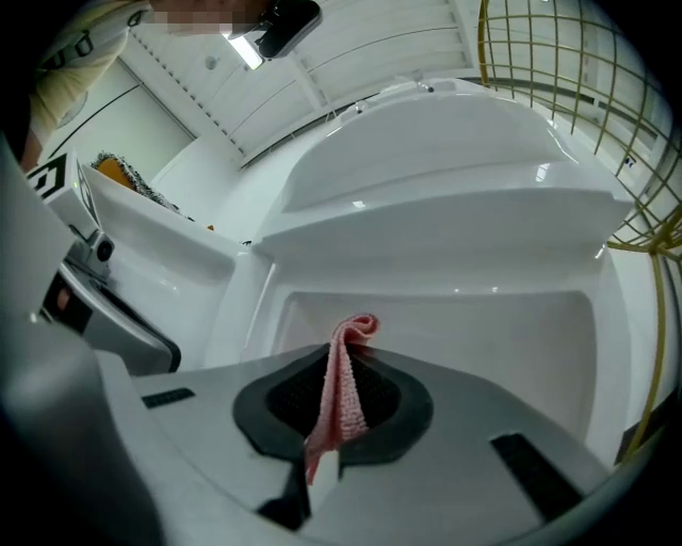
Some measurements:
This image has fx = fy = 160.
distant one of the spot at [379, 225], the spot at [262, 153] = spot at [262, 153]
point-to-point distance the spot at [262, 153]–the spot at [324, 324] (centimeters) = 312.0
the spot at [483, 259] z-depth (centimeters) = 7.7
depth order the spot at [275, 290] vs the spot at [296, 221] - farther = spot at [275, 290]
the spot at [324, 324] distance to camera (centimeters) = 16.3
